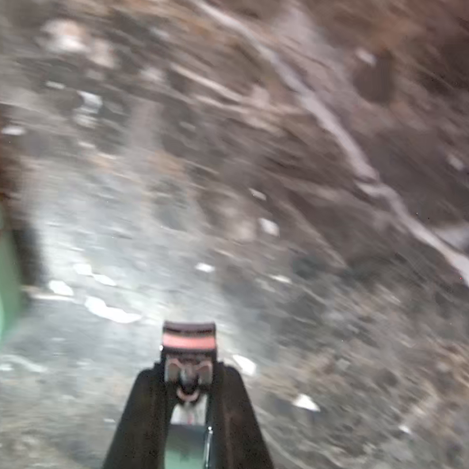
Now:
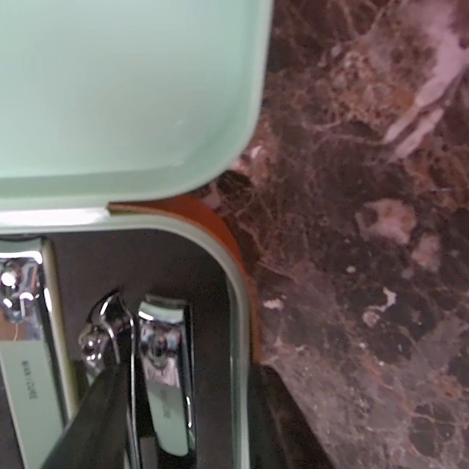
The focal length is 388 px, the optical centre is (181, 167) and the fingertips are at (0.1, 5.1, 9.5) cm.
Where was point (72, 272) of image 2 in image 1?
out of view
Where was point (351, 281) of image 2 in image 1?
[56, 94]
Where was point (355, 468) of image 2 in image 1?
[128, 257]
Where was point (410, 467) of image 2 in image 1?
[169, 244]
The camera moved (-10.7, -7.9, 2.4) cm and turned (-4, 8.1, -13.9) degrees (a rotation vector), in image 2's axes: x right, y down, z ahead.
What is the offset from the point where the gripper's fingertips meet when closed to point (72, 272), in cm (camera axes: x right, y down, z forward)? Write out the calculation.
In image 1: out of view, so can't triangulate
Depth ≈ 9.9 cm
Right of the camera ≈ -2.8 cm
Down from the camera ≈ 2.5 cm
Offset = (right, down, depth) - fingertips = (-2.8, 2.5, 9.9) - (0.1, 5.1, 9.5) = (-2.9, -2.6, 0.4) cm
Would closing now pinch that exact spot? no
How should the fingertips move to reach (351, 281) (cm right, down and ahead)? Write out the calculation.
In image 1: (56, 94)
Lens distortion: small
Corrected for the turn = (56, 94) rotated by (4, -8.1, 13.9) degrees = (16, 24)
Parallax in x = 16 - 351 = -335 px
Pixels from centre = 16 - 181 = -165 px
Depth = (focal length * move right - pixels from centre * move ahead) / parallax = (388 * (-10.7) - (-165) * 2.4) / (-335) = (-4151.6 - (-396)) / (-335) = -3755.6 / (-335) = 11.2 cm
Right of the camera ≈ 4.9 cm
Down from the camera ≈ 3.1 cm
Offset = (right, down, depth) - fingertips = (4.9, 3.1, 11.2) - (0.1, 5.1, 9.5) = (4.8, -2.0, 1.7) cm
Would closing now pinch that exact spot? no
